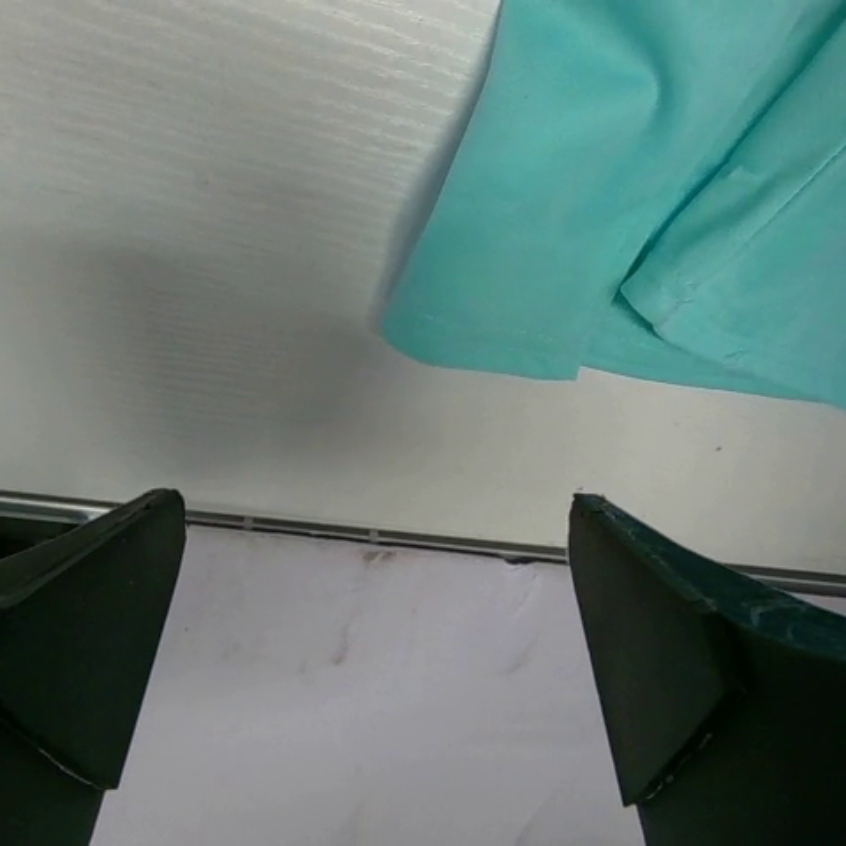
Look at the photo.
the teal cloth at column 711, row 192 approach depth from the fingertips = 11.0 cm
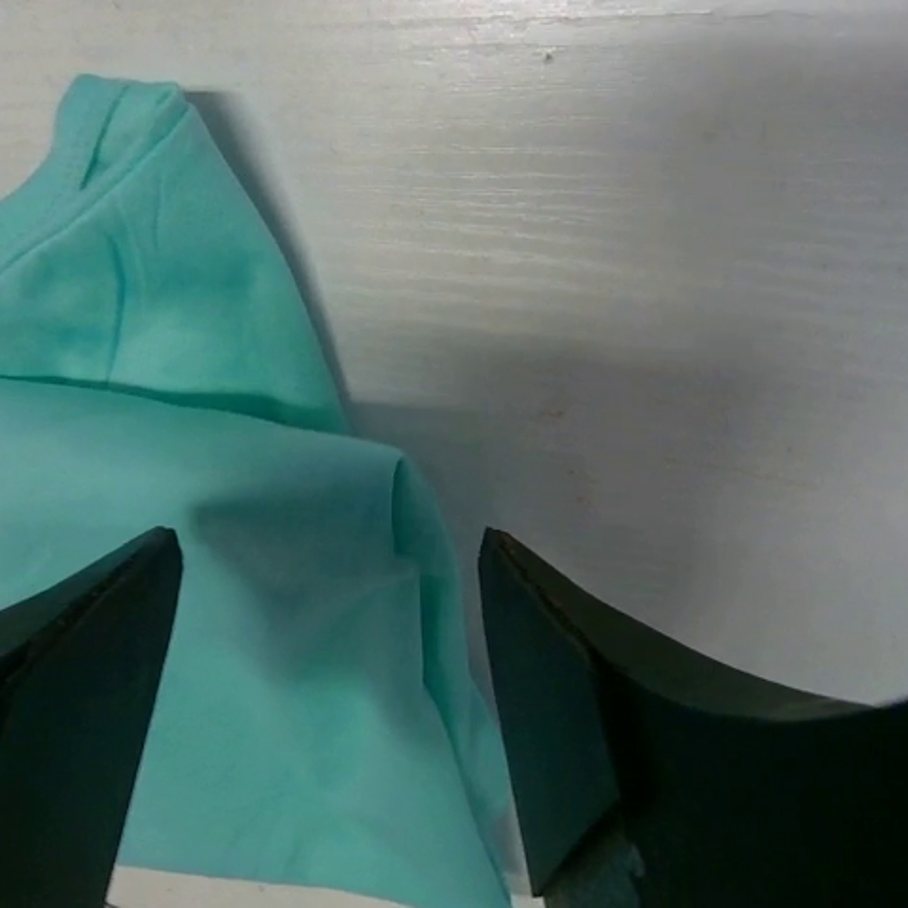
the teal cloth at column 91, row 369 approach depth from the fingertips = 5.5 cm
